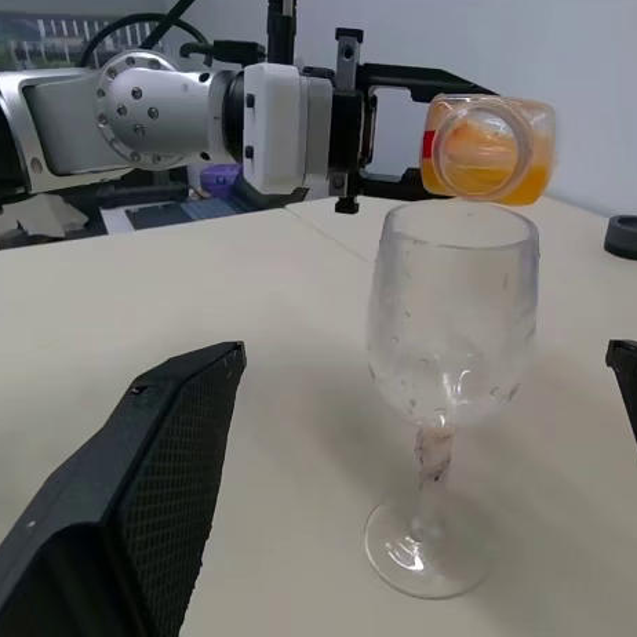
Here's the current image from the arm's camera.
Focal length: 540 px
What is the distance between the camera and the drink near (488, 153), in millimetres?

about 219 mm

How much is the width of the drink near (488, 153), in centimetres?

about 5.6 cm

